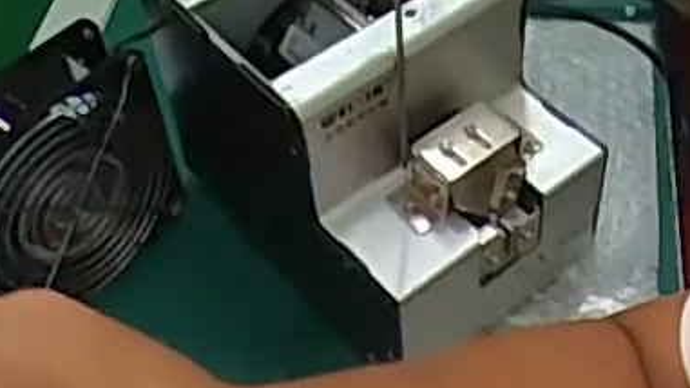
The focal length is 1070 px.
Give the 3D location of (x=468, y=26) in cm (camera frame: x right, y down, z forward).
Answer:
(5.2, -7.0, 44.6)

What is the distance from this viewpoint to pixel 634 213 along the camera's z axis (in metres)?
0.54

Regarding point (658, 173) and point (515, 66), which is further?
point (658, 173)

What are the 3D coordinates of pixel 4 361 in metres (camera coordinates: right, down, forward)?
(-0.051, 0.025, 0.165)

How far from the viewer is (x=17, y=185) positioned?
0.47 meters

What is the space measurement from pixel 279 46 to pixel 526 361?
206mm

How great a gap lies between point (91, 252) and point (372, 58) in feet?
0.61

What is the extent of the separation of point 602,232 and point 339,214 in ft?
0.49

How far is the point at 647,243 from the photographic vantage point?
0.53m

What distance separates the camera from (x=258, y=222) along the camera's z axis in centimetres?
55.3

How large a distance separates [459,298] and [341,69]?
0.11 meters

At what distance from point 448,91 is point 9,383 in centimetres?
33.3

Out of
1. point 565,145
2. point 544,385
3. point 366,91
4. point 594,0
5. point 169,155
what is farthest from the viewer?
point 594,0

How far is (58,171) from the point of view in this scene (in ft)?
1.61

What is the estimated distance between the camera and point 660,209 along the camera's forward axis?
0.55 m

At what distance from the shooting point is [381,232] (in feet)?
1.48

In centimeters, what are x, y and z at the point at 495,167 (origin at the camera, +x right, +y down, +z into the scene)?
(6.3, -1.1, 45.0)

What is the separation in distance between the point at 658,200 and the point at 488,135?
0.478 ft

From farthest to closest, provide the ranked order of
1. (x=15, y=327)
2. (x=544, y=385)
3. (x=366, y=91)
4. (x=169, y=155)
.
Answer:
1. (x=169, y=155)
2. (x=366, y=91)
3. (x=544, y=385)
4. (x=15, y=327)

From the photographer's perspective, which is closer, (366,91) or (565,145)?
(366,91)

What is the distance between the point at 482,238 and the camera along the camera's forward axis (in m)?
0.45

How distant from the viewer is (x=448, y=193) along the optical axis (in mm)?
447
